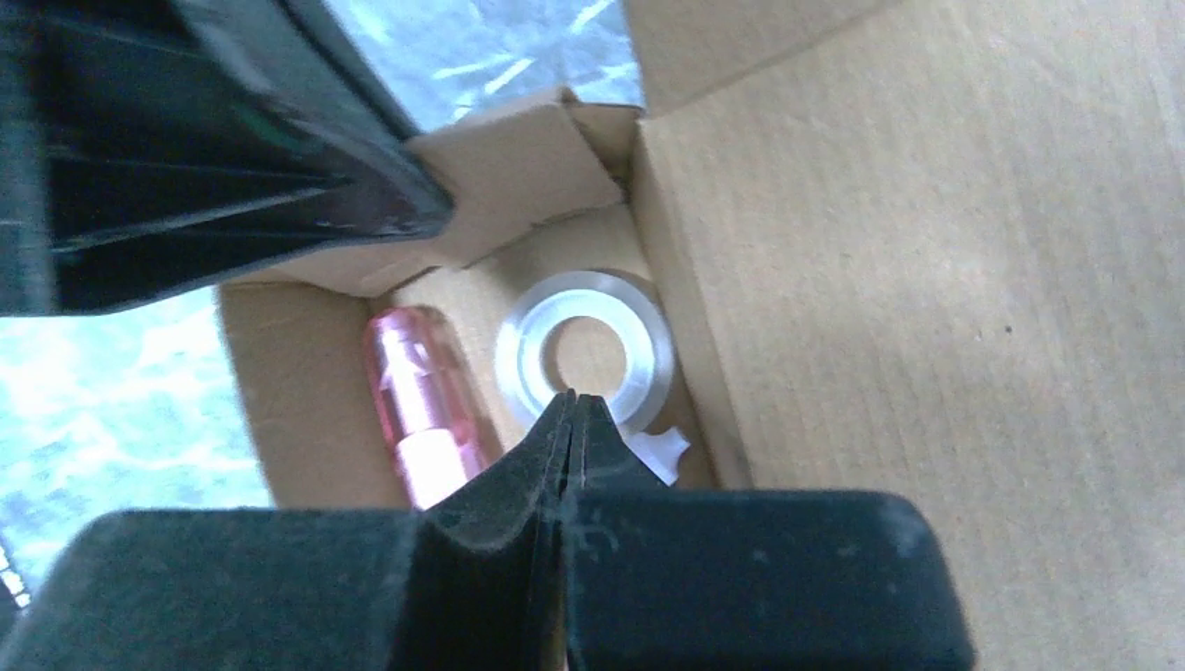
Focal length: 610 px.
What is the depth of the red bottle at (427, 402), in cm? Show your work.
Real size ~ 2.5 cm
Edges: (380, 417), (460, 393)
Size in the image = sqrt((460 - 380)**2 + (417 - 393)**2) = 84 px
Distance from the camera = focal length * real size / size in the image = 610 * 2.5 / 84 = 18.2 cm
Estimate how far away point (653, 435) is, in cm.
16.5
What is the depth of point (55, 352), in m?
0.22
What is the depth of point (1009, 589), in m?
0.11
